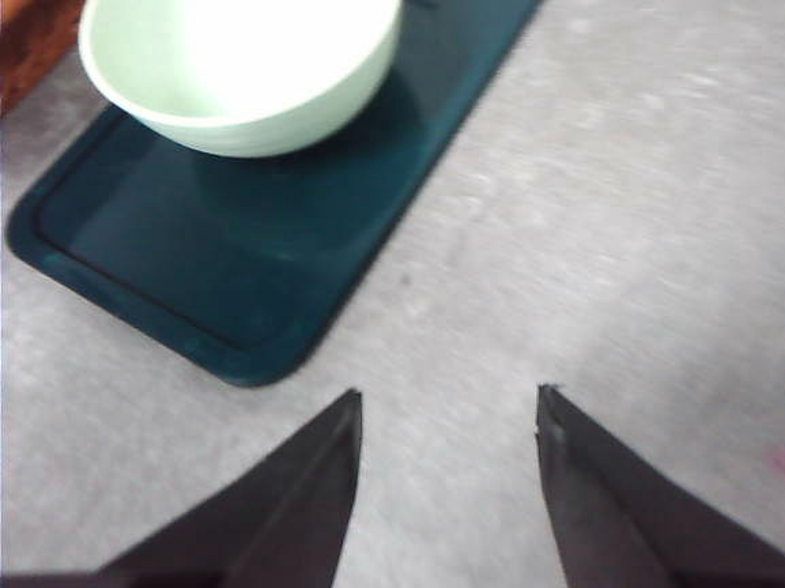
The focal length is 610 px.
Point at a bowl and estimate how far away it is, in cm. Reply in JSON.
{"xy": [246, 44], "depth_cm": 30.1}
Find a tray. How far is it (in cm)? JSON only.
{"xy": [231, 260], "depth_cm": 27.0}
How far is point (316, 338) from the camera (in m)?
0.252
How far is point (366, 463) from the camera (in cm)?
23.4
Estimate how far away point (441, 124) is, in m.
0.290
